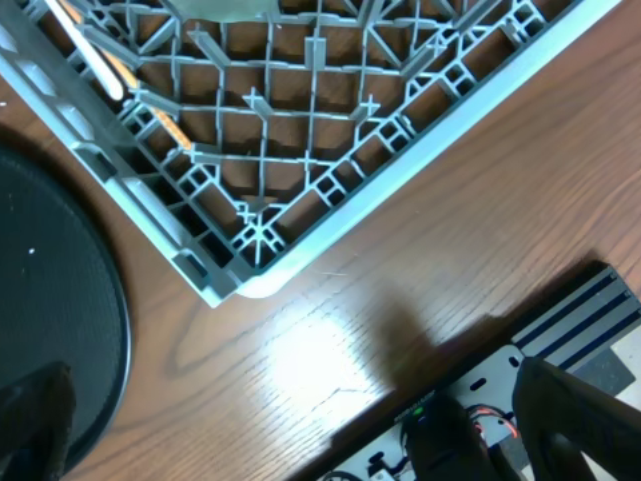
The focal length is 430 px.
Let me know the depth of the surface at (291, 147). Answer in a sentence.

The camera's distance to the surface at (291, 147) comes out to 36.2 cm.

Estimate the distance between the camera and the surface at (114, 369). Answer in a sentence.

The range from the camera to the surface at (114, 369) is 39.5 cm.

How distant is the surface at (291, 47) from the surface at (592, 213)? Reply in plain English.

Straight-line distance, the surface at (592, 213) to the surface at (291, 47): 29.0 cm.

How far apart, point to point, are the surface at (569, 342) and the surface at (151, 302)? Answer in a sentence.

Taking depth into account, the surface at (569, 342) and the surface at (151, 302) are 36.9 cm apart.

